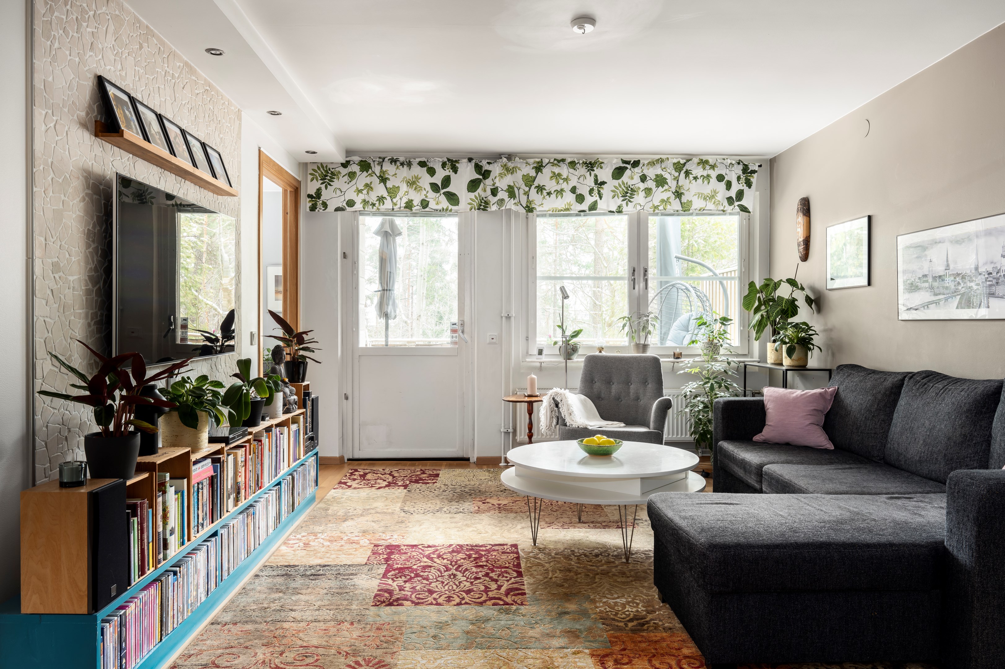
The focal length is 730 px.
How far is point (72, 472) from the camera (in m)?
2.046
